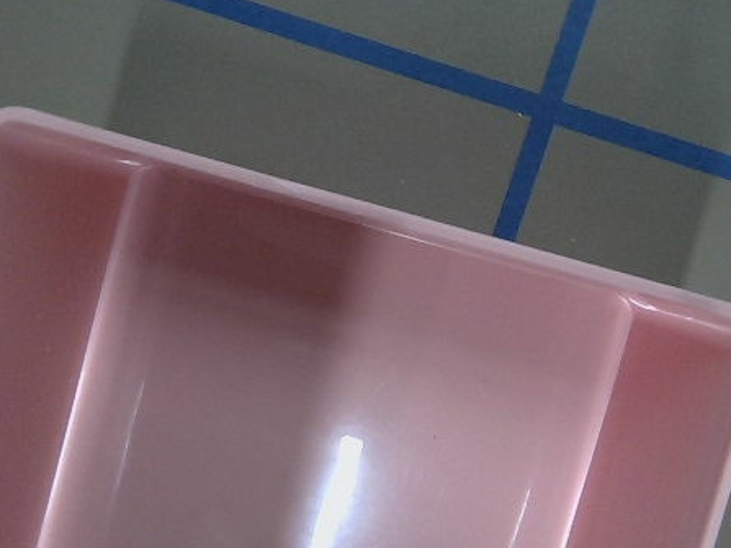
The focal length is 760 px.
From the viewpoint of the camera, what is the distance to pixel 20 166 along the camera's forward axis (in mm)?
250

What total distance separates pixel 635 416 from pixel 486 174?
114 millimetres

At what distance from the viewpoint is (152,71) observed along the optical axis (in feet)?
1.06

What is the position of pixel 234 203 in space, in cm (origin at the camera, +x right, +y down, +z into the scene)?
(-5.5, -3.0, 32.2)

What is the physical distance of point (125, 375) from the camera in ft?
1.09

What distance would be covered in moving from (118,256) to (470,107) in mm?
162

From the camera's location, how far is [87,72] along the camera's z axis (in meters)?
0.32

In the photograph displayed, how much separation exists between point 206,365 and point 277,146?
0.10m

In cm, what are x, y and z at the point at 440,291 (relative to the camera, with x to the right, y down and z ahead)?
(3.2, 0.8, 31.9)

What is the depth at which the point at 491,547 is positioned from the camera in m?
0.33

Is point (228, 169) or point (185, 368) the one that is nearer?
point (228, 169)

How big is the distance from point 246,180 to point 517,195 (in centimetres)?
13.6

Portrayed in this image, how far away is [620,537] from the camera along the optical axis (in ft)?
0.92

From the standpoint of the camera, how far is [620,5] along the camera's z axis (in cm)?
30.4

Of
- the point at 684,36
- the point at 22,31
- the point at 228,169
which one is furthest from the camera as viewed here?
the point at 22,31

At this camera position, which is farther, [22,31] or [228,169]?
[22,31]

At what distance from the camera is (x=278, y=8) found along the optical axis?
315 mm

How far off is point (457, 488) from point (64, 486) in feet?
0.56

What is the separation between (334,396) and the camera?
1.075 feet

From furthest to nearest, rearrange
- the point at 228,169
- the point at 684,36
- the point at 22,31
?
1. the point at 22,31
2. the point at 684,36
3. the point at 228,169

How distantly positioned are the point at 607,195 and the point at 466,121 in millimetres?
67

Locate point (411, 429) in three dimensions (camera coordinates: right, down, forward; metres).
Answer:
(0.020, 0.066, 0.326)

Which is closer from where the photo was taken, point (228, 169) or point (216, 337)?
point (228, 169)
